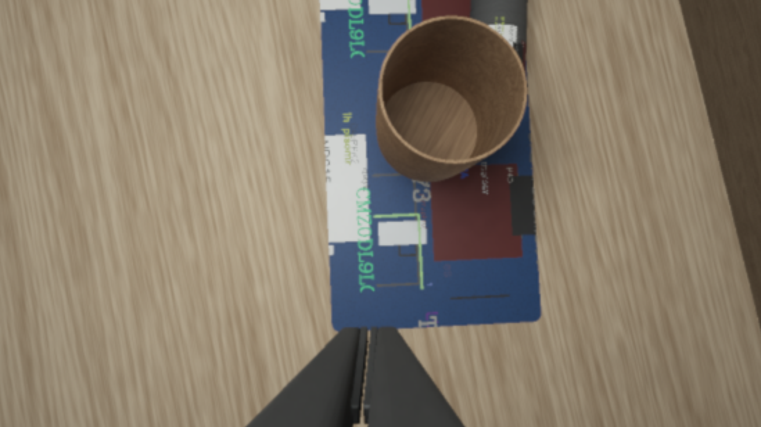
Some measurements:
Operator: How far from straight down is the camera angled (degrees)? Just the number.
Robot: 4
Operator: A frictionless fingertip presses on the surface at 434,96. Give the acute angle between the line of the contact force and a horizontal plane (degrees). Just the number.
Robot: 90
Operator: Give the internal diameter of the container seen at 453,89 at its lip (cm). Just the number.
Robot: 10.1
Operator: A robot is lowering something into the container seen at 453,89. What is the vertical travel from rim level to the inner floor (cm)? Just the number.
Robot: 15.5
